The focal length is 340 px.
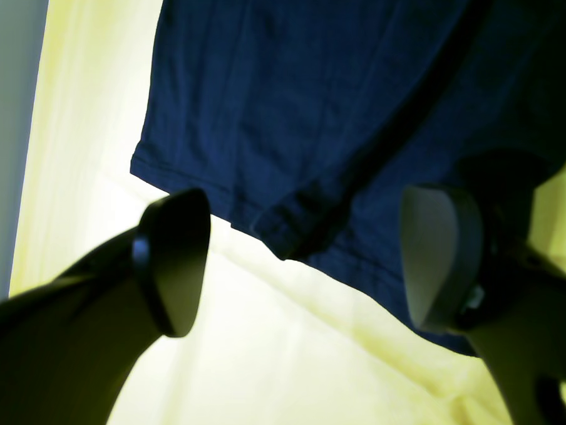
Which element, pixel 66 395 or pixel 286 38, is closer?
pixel 66 395

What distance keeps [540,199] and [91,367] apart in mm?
167

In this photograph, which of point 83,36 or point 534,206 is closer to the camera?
point 534,206

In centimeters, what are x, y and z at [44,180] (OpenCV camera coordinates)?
(-32.1, -4.2, 48.7)

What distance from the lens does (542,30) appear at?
0.441 ft

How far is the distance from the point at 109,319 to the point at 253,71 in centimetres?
21.2

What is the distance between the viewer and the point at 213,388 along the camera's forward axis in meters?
0.280

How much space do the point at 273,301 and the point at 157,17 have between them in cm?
27.1

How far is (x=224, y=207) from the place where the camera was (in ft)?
0.864

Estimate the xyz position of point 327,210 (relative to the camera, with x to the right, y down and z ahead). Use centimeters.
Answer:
(2.7, -0.1, 20.6)

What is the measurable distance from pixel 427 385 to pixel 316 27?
219mm

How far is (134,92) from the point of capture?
34.4 centimetres

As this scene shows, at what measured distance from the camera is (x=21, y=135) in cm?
53.4

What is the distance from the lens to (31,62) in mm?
516

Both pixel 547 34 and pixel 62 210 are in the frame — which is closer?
pixel 547 34

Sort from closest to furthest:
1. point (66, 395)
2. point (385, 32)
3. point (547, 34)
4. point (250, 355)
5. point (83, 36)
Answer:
point (66, 395) < point (547, 34) < point (385, 32) < point (250, 355) < point (83, 36)

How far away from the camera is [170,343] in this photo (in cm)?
31.9

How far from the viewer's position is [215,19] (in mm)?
274

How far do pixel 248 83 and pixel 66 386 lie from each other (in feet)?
0.730

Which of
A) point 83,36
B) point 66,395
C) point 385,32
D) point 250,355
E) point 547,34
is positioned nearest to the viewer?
point 66,395

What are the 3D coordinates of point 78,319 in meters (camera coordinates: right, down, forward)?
(-0.039, 0.021, 0.069)

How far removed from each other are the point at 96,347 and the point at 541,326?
0.298 feet

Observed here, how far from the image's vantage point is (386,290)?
0.598ft
